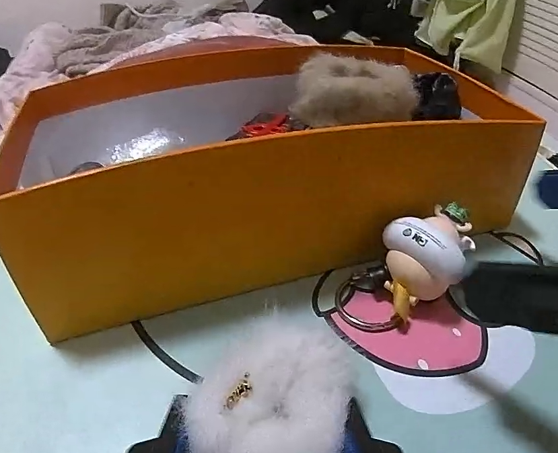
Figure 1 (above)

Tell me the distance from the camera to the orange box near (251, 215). About 0.147 m from the camera.
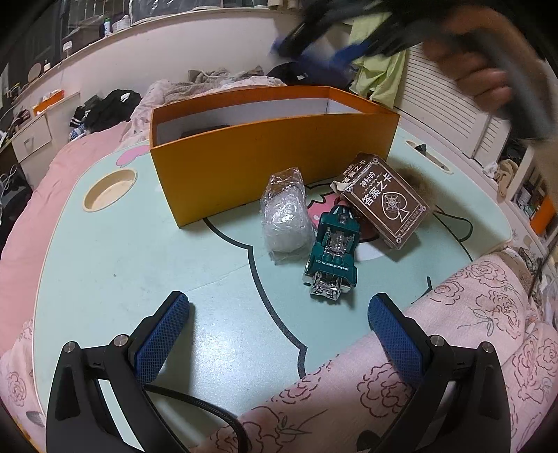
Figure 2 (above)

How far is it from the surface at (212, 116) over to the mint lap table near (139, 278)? Roughly 0.186 m.
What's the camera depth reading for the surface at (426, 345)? Close to 0.060 m.
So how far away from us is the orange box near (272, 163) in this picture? I'd estimate 0.154 m.
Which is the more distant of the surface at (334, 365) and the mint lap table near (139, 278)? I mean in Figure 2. The more distant is the mint lap table near (139, 278).
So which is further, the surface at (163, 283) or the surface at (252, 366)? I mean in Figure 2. The surface at (163, 283) is more distant.
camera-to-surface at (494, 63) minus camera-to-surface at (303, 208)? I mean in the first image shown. by 0.792 m
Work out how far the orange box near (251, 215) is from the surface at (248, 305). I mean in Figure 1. Roughly 0.040 m.
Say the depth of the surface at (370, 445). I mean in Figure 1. Depth: 0.082 m.
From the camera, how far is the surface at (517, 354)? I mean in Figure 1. 0.147 m from the camera.
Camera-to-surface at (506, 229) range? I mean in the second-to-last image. Close to 0.214 m.
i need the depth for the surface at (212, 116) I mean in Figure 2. It's 0.208 m away.
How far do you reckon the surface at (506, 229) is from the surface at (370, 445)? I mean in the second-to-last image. That's roughly 0.180 m.
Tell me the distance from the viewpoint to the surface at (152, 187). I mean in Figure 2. Somewhere near 0.191 m.
